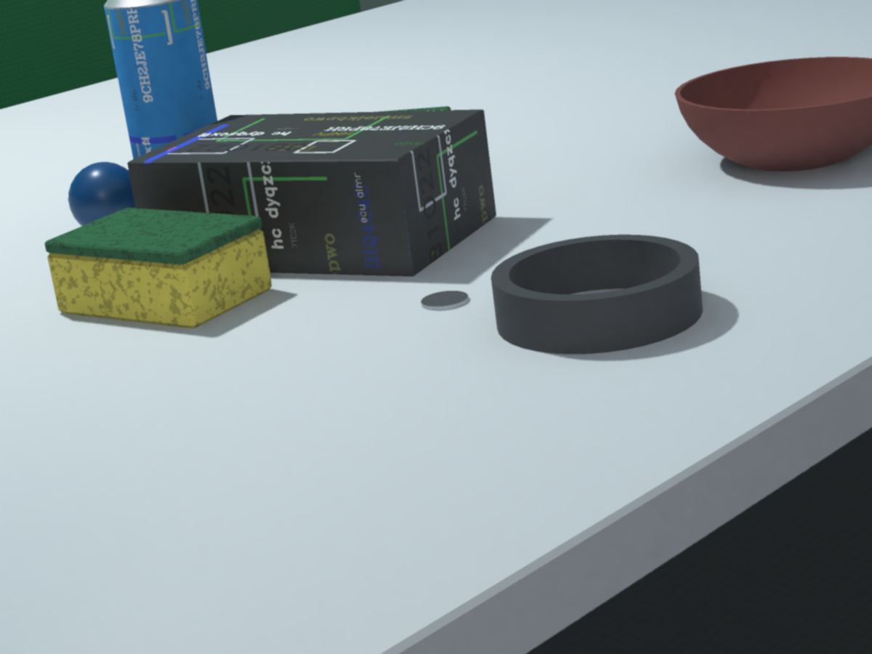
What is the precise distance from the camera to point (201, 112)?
986 millimetres

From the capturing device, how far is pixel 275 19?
4630 mm

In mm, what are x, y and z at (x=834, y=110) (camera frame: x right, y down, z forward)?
(210, -114, 893)

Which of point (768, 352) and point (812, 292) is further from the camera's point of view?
point (812, 292)

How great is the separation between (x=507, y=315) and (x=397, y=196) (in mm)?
127

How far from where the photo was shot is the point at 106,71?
4.151 metres

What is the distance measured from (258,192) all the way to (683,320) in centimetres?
25.4

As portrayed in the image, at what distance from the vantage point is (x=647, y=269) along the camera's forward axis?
30.56 inches

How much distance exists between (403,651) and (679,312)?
0.869 feet

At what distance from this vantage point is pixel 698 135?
94.9 centimetres

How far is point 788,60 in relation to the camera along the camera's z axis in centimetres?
101.2

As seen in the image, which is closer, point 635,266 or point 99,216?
point 635,266

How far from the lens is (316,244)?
34.01 inches

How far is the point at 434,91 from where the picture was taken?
127.9 centimetres

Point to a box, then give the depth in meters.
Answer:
(333, 184), 0.847 meters

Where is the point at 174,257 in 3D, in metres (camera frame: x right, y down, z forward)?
(-0.123, -0.033, 0.800)

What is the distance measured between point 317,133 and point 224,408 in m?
0.243

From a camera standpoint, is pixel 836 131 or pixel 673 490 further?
pixel 836 131
